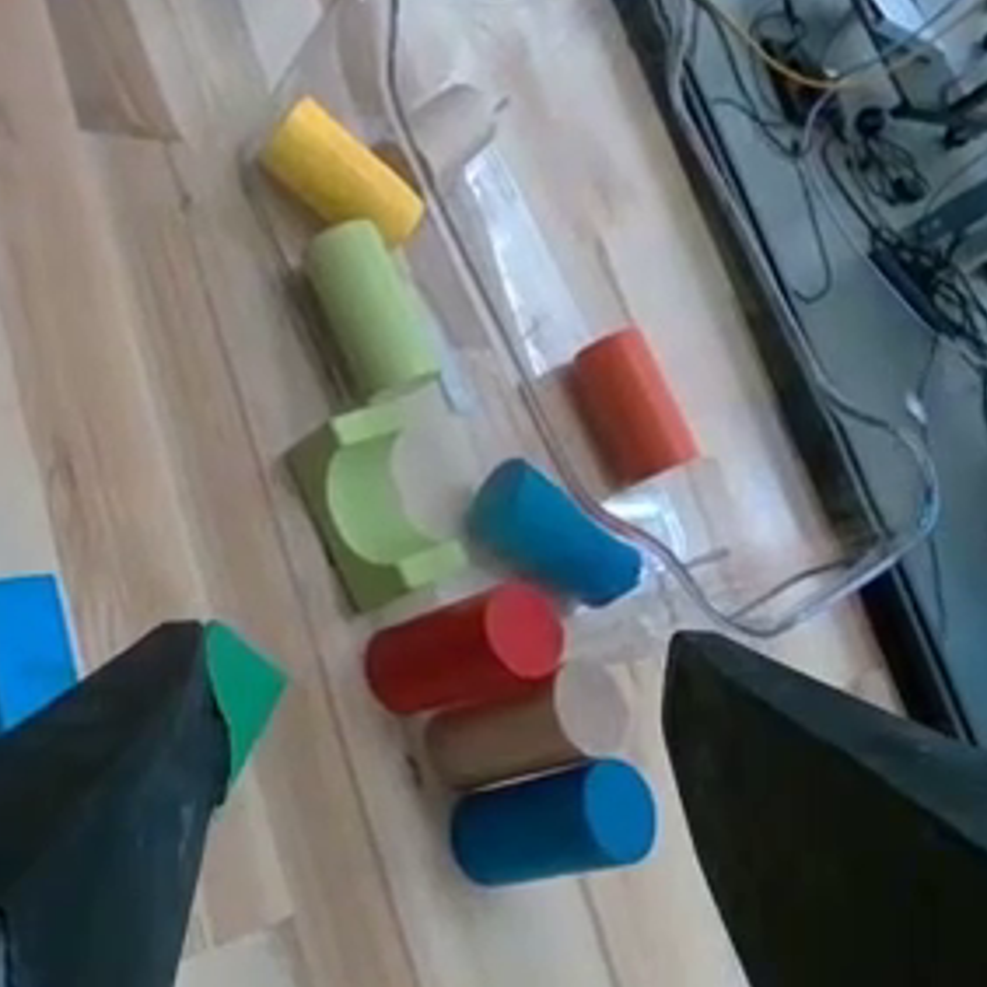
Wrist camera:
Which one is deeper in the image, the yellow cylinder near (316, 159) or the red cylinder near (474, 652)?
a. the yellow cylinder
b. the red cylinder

a.

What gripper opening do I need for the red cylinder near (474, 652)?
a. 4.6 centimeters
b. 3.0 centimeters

b.

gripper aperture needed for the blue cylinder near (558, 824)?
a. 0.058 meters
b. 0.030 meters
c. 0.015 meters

b.

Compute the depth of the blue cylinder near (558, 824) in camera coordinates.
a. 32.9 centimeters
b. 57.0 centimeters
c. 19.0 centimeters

a.

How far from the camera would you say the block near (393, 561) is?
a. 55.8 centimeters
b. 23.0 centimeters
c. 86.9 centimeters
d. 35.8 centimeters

d.

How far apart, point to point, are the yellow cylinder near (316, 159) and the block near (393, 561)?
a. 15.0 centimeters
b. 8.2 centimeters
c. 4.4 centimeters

a.

